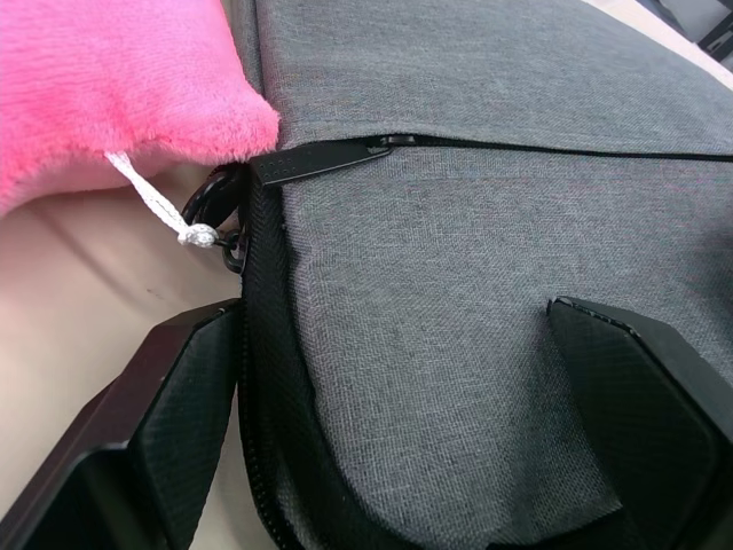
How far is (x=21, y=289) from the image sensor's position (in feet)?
0.342

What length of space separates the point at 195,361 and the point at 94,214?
2.63 inches

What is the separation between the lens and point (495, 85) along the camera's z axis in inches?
5.88

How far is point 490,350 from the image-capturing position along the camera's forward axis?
0.313 feet

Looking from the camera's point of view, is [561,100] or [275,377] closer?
[275,377]

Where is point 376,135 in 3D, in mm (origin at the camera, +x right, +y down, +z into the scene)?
(3, -36, 119)

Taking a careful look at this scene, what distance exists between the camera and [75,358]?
0.099m

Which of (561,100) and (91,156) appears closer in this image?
(91,156)

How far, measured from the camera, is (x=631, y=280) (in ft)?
0.383

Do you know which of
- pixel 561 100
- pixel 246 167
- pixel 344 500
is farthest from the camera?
pixel 561 100

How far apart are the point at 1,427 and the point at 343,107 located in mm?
107

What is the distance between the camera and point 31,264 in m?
0.108

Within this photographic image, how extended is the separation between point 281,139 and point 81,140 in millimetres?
44

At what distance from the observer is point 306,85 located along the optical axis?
0.419 feet

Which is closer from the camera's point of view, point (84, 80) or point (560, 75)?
point (84, 80)

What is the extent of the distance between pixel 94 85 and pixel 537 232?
109mm

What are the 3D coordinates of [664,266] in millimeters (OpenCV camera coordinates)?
(83, -2, 123)

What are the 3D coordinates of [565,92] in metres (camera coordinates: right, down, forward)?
(0.071, -0.064, 0.158)

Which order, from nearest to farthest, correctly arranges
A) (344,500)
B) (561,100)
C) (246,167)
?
(344,500)
(246,167)
(561,100)

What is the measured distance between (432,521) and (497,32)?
17.4cm

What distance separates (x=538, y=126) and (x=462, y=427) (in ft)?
0.330

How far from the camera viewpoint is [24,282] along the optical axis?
0.105 m

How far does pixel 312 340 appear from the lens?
3.40 inches
